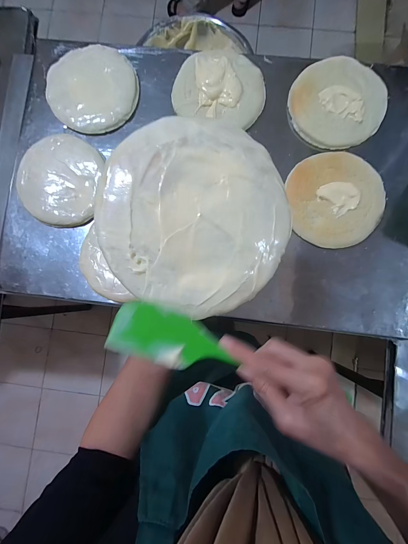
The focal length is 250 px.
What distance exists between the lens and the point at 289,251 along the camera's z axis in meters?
0.54

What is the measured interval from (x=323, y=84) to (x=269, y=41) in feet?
4.04

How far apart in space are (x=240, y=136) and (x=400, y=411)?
2.225ft

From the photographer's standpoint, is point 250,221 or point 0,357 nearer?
point 250,221

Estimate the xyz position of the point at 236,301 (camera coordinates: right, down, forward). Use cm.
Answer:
(3.5, 3.2, 27.1)

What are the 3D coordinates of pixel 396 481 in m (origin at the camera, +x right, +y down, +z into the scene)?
(0.170, 0.185, 0.223)

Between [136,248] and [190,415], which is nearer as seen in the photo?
[136,248]

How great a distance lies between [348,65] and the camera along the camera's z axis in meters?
0.54

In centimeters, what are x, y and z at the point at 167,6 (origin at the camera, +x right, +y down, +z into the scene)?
(-20.4, -148.6, 141.3)

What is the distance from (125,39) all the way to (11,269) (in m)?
1.61

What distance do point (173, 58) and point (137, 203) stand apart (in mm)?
560

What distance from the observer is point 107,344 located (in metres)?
0.20

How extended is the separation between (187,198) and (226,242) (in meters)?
0.06

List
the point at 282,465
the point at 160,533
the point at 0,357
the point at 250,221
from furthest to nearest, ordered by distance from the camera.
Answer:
the point at 0,357 → the point at 250,221 → the point at 282,465 → the point at 160,533

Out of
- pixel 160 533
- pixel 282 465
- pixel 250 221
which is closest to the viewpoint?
pixel 160 533

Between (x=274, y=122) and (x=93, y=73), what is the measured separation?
41.2cm

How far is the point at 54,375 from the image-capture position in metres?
1.37

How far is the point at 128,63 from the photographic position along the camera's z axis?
0.57 meters

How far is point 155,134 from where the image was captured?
0.814ft

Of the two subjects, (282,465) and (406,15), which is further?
(406,15)

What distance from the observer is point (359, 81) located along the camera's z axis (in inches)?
21.33

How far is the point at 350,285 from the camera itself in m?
0.52

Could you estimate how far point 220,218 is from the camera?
0.844 ft
